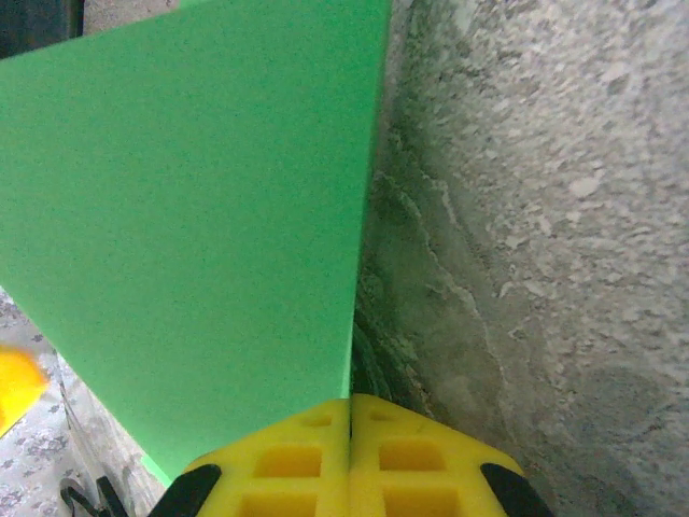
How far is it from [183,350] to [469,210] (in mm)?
74

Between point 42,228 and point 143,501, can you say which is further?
point 143,501

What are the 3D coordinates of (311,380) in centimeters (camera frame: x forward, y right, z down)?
(10.0, -0.8, 2.9)

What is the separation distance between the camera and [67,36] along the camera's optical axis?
213 mm

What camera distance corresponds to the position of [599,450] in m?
0.066

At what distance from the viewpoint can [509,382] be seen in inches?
2.97

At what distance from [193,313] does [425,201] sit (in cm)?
5.9

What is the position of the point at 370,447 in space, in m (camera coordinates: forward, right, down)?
(0.069, 0.004, 0.031)

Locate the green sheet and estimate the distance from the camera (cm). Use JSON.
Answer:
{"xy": [194, 215], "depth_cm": 9.2}

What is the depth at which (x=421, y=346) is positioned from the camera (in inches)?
3.51

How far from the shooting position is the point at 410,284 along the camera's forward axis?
88mm

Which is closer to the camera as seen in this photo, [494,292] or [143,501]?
[494,292]

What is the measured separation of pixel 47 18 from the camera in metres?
0.203

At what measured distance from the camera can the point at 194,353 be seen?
0.334 ft

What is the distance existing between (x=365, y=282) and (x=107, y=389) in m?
0.073

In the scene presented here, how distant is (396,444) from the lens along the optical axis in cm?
7.1

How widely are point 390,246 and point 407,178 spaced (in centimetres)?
1.5

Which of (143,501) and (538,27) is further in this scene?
(143,501)
